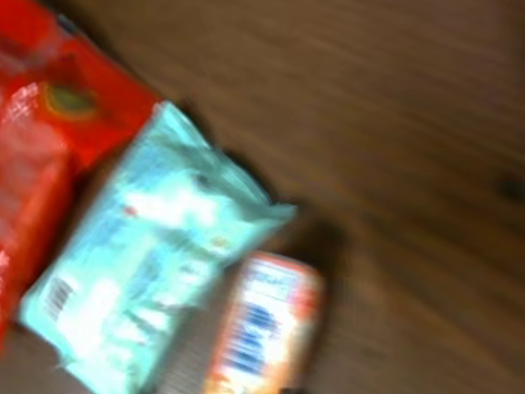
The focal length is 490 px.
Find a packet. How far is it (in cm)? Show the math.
Pixel: (183, 213)
Edges: (65, 366), (227, 159)
Apparent span = √((227 - 65)² + (366 - 159)²) = 263 px
True span ≈ 12.7 cm
Depth = focal length × true span / apparent span = 490 × 12.7 / 263 = 23.7 cm
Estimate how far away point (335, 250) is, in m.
0.225
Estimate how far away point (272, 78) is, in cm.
24.1
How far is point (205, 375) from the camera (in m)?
0.236
